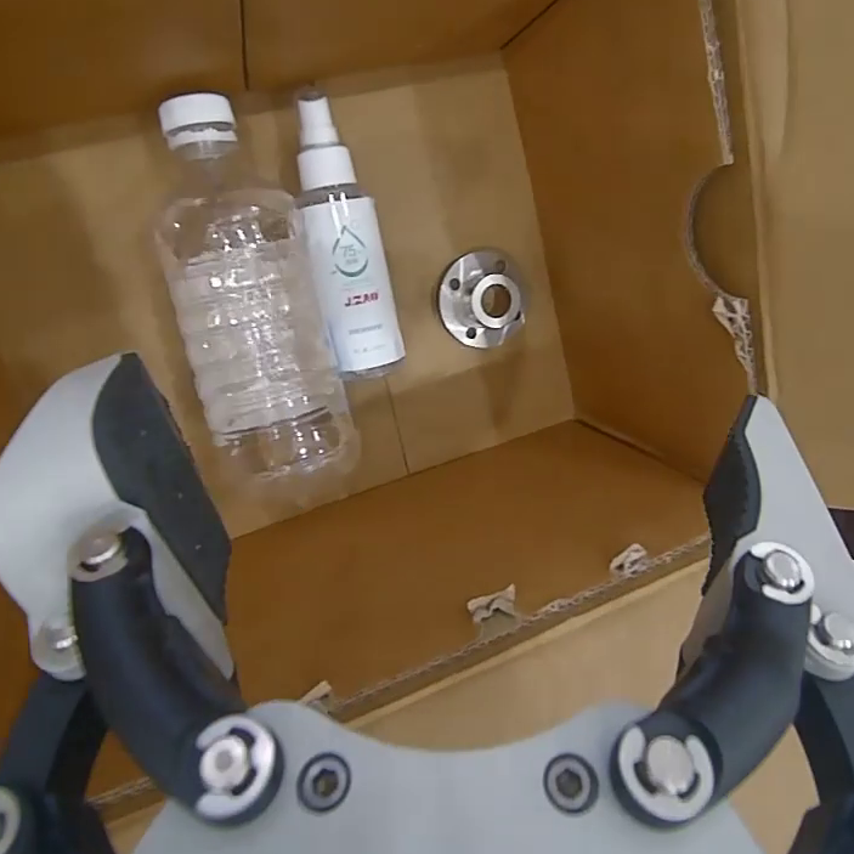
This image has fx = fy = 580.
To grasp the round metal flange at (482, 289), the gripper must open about 2 inches.
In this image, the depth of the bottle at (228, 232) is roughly 10 inches.
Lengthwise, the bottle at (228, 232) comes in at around 7 inches.
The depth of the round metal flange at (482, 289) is 12 inches.
